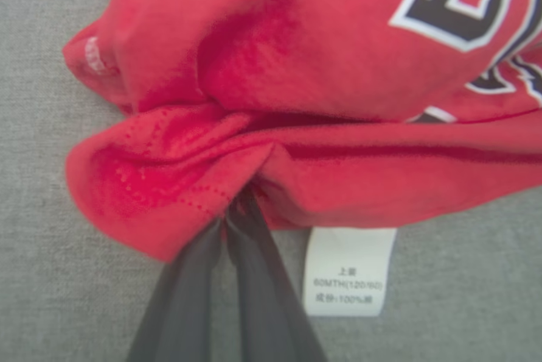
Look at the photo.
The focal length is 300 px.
Query: the white care label at pixel 348,251, width
Give it in cm.
Result: About 2.8 cm.
Query: Find the depth of the white care label at pixel 348,251. Give it in cm.
Result: About 10.0 cm.
Query: Find the distance between the garment at pixel 364,67 and the white care label at pixel 348,251. Give it in cm.
Result: About 6.2 cm.
